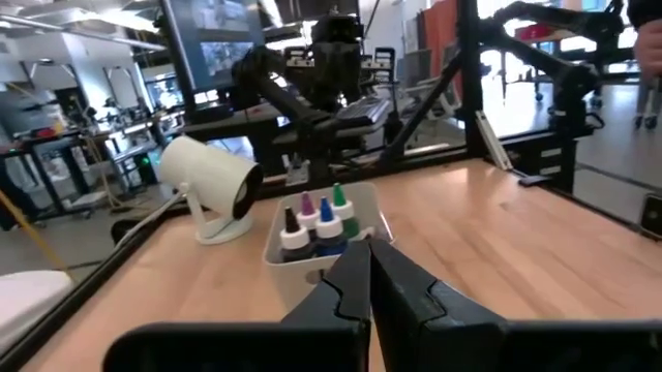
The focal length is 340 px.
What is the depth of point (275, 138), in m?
1.200
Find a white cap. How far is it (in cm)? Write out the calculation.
Pixel: (329, 228)
Edge pixels: (317, 231), (342, 223)
Size in the image = √((342 − 317)² + (231 − 223)²) = 26 px
Actual size ≈ 2.7 cm
Depth = focal length × actual size / size in the image = 340 × 2.7 / 26 = 35.3 cm
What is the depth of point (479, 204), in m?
0.561
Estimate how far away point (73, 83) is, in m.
3.962
